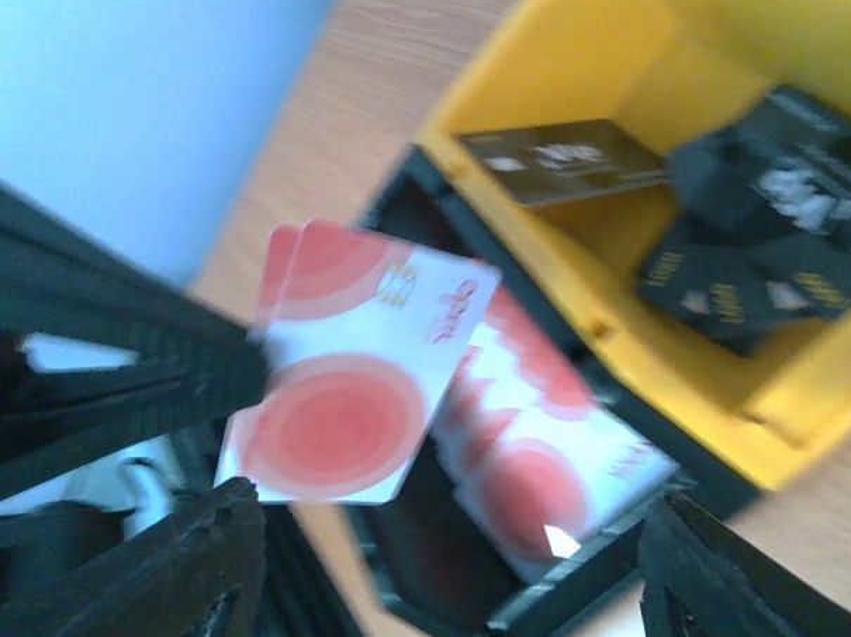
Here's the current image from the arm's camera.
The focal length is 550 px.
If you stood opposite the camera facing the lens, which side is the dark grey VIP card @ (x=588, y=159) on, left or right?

Left.

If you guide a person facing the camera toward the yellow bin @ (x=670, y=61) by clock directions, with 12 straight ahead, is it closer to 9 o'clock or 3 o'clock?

9 o'clock.

